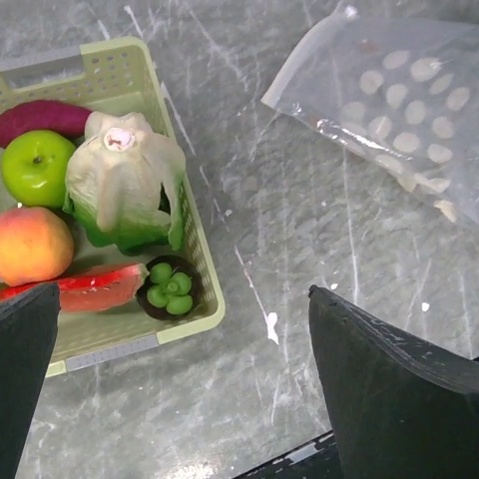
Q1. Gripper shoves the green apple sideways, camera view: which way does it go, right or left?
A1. Left.

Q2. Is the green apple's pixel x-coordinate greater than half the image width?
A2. No.

